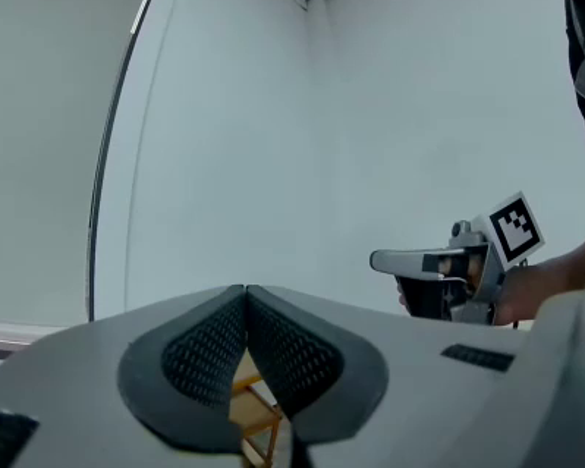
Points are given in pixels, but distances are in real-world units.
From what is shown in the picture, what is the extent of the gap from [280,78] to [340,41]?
1.775 ft

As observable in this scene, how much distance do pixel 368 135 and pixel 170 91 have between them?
95.2 centimetres

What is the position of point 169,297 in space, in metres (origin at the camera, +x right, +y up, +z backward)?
(-0.406, -0.234, -0.693)

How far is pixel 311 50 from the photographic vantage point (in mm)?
1135

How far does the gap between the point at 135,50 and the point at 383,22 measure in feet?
4.24

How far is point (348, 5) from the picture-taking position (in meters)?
0.97

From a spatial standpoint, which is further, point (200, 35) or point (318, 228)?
point (318, 228)

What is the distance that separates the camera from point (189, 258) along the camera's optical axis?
732 mm

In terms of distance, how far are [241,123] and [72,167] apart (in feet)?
2.22

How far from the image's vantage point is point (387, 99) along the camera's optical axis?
966 millimetres

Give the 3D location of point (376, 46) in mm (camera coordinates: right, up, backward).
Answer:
(522, 991, -940)

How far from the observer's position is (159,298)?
0.67 meters

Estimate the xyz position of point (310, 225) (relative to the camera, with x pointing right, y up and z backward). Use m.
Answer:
(0.092, 0.044, -1.167)

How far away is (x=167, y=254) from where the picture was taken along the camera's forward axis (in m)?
0.67

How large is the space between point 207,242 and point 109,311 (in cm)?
40.2

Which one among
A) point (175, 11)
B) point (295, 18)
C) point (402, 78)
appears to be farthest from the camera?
point (295, 18)

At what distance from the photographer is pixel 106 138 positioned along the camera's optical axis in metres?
0.55

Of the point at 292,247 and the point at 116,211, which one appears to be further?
the point at 292,247

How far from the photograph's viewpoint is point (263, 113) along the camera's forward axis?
895 millimetres

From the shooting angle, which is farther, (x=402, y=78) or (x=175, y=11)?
(x=402, y=78)

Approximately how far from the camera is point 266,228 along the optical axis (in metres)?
0.96

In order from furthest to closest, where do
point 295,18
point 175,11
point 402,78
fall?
point 295,18, point 402,78, point 175,11

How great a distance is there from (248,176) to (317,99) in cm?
72.6
